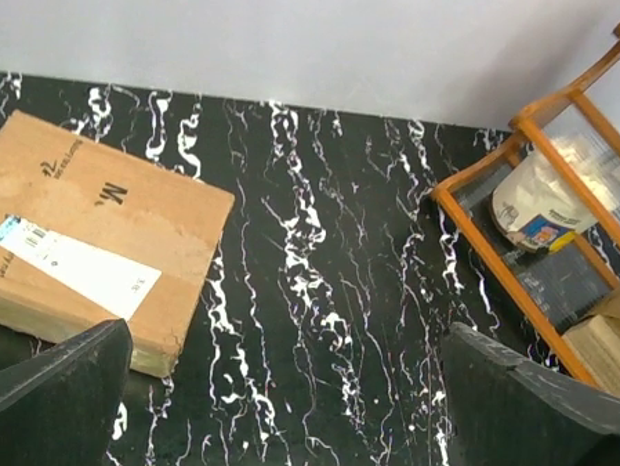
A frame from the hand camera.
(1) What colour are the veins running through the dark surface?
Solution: White
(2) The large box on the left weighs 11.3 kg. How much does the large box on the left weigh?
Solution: 11.3 kg
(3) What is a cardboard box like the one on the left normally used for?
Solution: It is used for packing, storing or shipping goods.
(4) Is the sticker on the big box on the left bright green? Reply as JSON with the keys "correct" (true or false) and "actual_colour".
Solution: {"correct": false, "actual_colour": "mostly white"}
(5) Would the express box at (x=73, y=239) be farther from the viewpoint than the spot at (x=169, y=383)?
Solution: no
